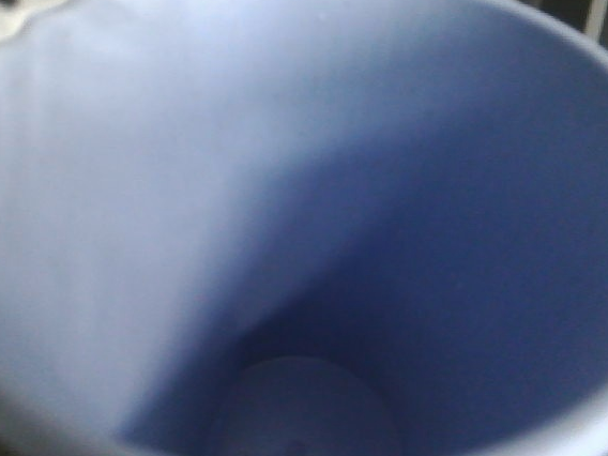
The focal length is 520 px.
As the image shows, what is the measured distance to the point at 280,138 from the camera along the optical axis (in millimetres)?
117

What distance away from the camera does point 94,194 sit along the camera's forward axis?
9.9cm

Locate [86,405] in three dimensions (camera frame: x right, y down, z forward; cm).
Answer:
(-3.8, 3.1, 9.4)

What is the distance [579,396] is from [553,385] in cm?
1.5

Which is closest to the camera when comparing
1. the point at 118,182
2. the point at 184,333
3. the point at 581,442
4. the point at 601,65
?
the point at 581,442

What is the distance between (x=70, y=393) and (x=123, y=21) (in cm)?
6.5

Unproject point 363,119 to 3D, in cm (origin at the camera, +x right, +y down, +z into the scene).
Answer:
(1.3, -2.3, 11.2)

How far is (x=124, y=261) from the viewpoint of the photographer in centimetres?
10.8

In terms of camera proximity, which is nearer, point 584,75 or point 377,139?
point 584,75

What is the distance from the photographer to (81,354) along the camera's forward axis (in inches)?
3.75

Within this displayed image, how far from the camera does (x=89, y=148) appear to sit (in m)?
0.097

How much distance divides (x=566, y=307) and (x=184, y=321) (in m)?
0.082

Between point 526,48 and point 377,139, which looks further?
point 377,139

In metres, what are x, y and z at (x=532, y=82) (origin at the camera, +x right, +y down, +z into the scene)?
(0.040, -0.026, 0.093)

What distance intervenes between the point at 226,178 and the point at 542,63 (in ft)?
0.222

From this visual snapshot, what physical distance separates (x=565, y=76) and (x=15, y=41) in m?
0.090

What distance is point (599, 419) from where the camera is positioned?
55 millimetres

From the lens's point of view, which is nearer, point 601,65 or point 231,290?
point 601,65

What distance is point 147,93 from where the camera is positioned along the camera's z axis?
0.102m

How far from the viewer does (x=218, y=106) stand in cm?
11.0

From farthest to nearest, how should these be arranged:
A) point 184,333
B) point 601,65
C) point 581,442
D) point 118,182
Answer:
point 184,333
point 118,182
point 601,65
point 581,442

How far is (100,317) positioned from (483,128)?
0.270ft

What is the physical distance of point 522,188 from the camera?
0.319 feet
